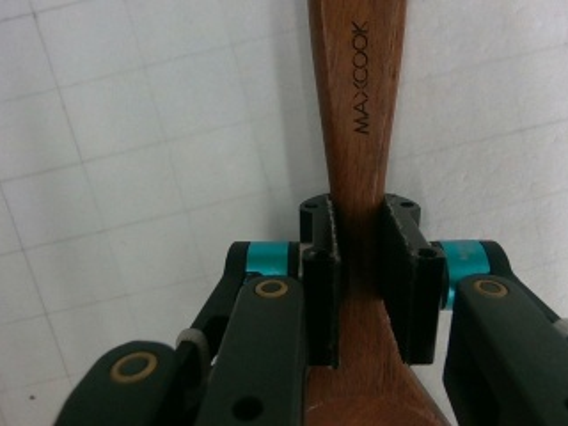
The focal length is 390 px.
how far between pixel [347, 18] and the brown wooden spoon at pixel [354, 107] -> ~1.7 cm
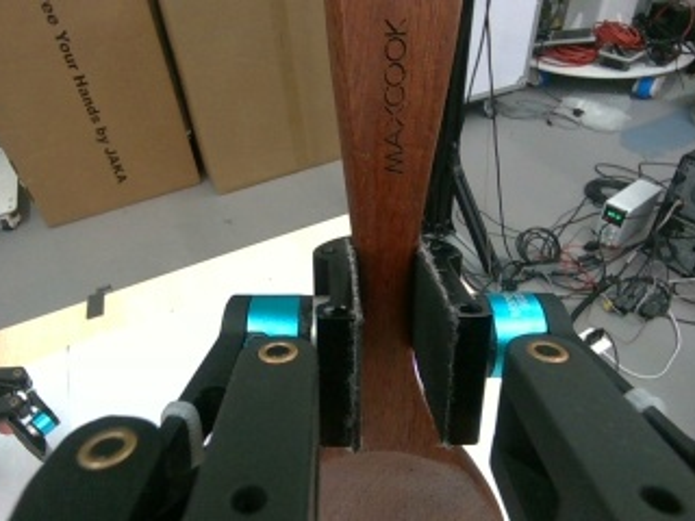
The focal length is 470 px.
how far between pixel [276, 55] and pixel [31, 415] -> ~168.6 cm
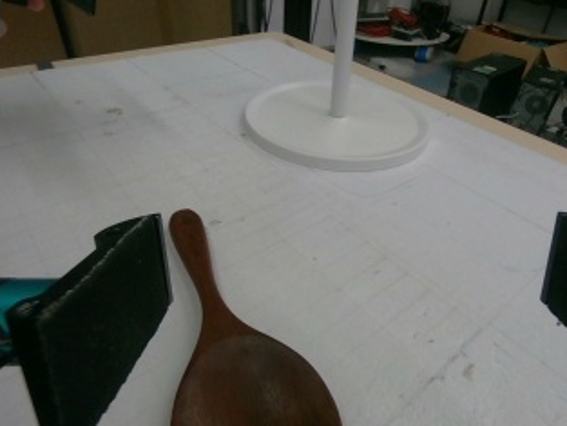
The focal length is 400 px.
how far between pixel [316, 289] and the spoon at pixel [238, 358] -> ~7.6 cm
